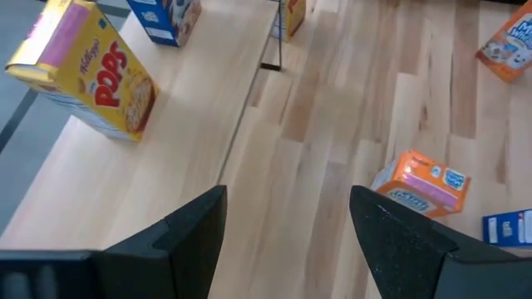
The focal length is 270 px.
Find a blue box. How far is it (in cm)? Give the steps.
Pixel: (507, 227)
Edge pixels: (507, 213), (507, 246)
Span in pixels = 246 - 213 = 33 px
True span ≈ 4.1 cm
Distance from the camera = focal length · true span / span in pixels = 270 · 4.1 / 33 = 33.5 cm
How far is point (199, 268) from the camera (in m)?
0.075
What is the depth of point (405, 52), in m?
0.494
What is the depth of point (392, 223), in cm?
7.7
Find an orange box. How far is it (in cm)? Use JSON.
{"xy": [416, 181], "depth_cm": 29.0}
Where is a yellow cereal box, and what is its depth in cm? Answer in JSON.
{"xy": [75, 61], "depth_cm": 20.1}
